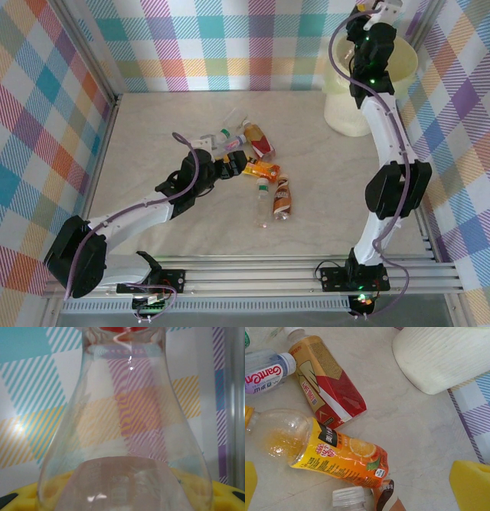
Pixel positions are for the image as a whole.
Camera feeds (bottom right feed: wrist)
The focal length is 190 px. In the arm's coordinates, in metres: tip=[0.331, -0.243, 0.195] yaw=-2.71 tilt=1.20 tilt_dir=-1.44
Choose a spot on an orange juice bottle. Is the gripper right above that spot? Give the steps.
Orange juice bottle: at (339, 454)
Where the gripper would land: (254, 509)
Error right in the picture ≈ 0.066 m
Error up in the picture ≈ 0.057 m
Picture right, in the arm's axes = (cos(yaw), sin(yaw)) = (cos(-2.71), sin(-2.71)) = (-0.908, -0.418)
Picture up, in the arm's axes = (-sin(yaw), cos(yaw)) = (0.418, -0.908)
Move = error right * picture right + error up * picture up = 0.066 * (-0.908, -0.418) + 0.057 * (0.418, -0.908) = (-0.036, -0.079) m
Target = tip + move = (0.331, -0.243) + (-0.036, -0.079) = (0.295, -0.322) m
Length of the move = sqrt((-0.036)^2 + (-0.079)^2) = 0.087 m
Lined up (within 0.02 m)? 0.087 >= 0.02, so no
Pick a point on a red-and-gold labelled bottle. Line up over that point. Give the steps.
Red-and-gold labelled bottle: at (327, 385)
Where the gripper would land: (254, 509)
Error right in the picture ≈ 0.038 m
Error up in the picture ≈ 0.147 m
Picture right, in the arm's axes = (cos(yaw), sin(yaw)) = (cos(-2.71), sin(-2.71)) = (-0.908, -0.418)
Picture up, in the arm's axes = (-sin(yaw), cos(yaw)) = (0.418, -0.908)
Move = error right * picture right + error up * picture up = 0.038 * (-0.908, -0.418) + 0.147 * (0.418, -0.908) = (0.027, -0.149) m
Target = tip + move = (0.331, -0.243) + (0.027, -0.149) = (0.358, -0.392) m
Length of the move = sqrt(0.027^2 + (-0.149)^2) = 0.151 m
Lined up before the move (within 0.02 m)? 0.151 >= 0.02, so no
